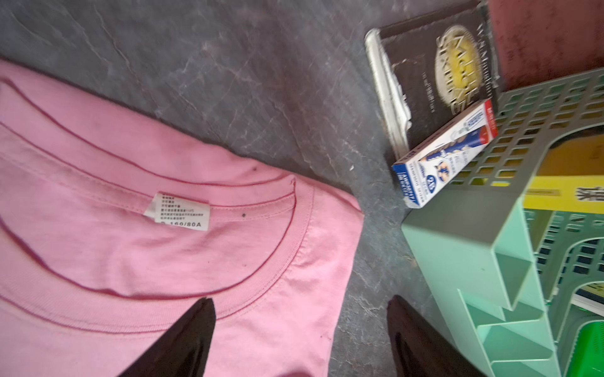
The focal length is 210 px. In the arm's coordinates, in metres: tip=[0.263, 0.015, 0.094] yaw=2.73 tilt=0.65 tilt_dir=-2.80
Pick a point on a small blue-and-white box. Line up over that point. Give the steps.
Small blue-and-white box: at (447, 153)
Where the gripper would land: (252, 254)
Error right in the picture ≈ 0.207 m
Error up in the picture ≈ 0.077 m
Picture right, in the arm's axes = (cos(yaw), sin(yaw)) = (cos(2.73), sin(2.73)) = (-0.916, 0.400)
Picture up, in the arm's axes = (-sin(yaw), cos(yaw)) = (-0.400, -0.916)
Move = error right * picture right + error up * picture up = 0.207 * (-0.916, 0.400) + 0.077 * (-0.400, -0.916) = (-0.220, 0.012) m
New position = tip + move = (0.263, 0.015) + (-0.220, 0.012) = (0.043, 0.027) m
Distance to move = sqrt((-0.220)^2 + 0.012^2) = 0.220 m
Lined up before the move (within 0.02 m)? 0.220 >= 0.02, so no
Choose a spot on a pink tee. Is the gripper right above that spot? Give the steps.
Pink tee: at (156, 247)
Where the gripper would land: (252, 254)
Error right in the picture ≈ -0.059 m
Error up in the picture ≈ 0.013 m
Picture right, in the arm's axes = (cos(yaw), sin(yaw)) = (cos(2.73), sin(2.73)) = (-0.916, 0.400)
Picture up, in the arm's axes = (-sin(yaw), cos(yaw)) = (-0.400, -0.916)
Move = error right * picture right + error up * picture up = -0.059 * (-0.916, 0.400) + 0.013 * (-0.400, -0.916) = (0.049, -0.036) m
New position = tip + move = (0.263, 0.015) + (0.049, -0.036) = (0.312, -0.021) m
Distance to move = sqrt(0.049^2 + (-0.036)^2) = 0.061 m
Lined up (within 0.02 m)? 0.061 >= 0.02, so no
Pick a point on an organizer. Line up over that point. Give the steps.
Organizer: at (509, 260)
Where the gripper would land: (252, 254)
Error right in the picture ≈ 0.273 m
Error up in the picture ≈ -0.033 m
Picture right, in the arm's axes = (cos(yaw), sin(yaw)) = (cos(2.73), sin(2.73)) = (-0.916, 0.400)
Picture up, in the arm's axes = (-sin(yaw), cos(yaw)) = (-0.400, -0.916)
Move = error right * picture right + error up * picture up = 0.273 * (-0.916, 0.400) + (-0.033) * (-0.400, -0.916) = (-0.237, 0.139) m
New position = tip + move = (0.263, 0.015) + (-0.237, 0.139) = (0.026, 0.154) m
Distance to move = sqrt((-0.237)^2 + 0.139^2) = 0.275 m
Lined up before the move (within 0.02 m)? 0.275 >= 0.02, so no
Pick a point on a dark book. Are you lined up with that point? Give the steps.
Dark book: at (441, 81)
Where the gripper would land: (252, 254)
Error right in the picture ≈ 0.227 m
Error up in the picture ≈ 0.160 m
Picture right, in the arm's axes = (cos(yaw), sin(yaw)) = (cos(2.73), sin(2.73)) = (-0.916, 0.400)
Picture up, in the arm's axes = (-sin(yaw), cos(yaw)) = (-0.400, -0.916)
Move = error right * picture right + error up * picture up = 0.227 * (-0.916, 0.400) + 0.160 * (-0.400, -0.916) = (-0.272, -0.056) m
New position = tip + move = (0.263, 0.015) + (-0.272, -0.056) = (-0.009, -0.041) m
Distance to move = sqrt((-0.272)^2 + (-0.056)^2) = 0.278 m
Lined up (within 0.02 m)? 0.278 >= 0.02, so no
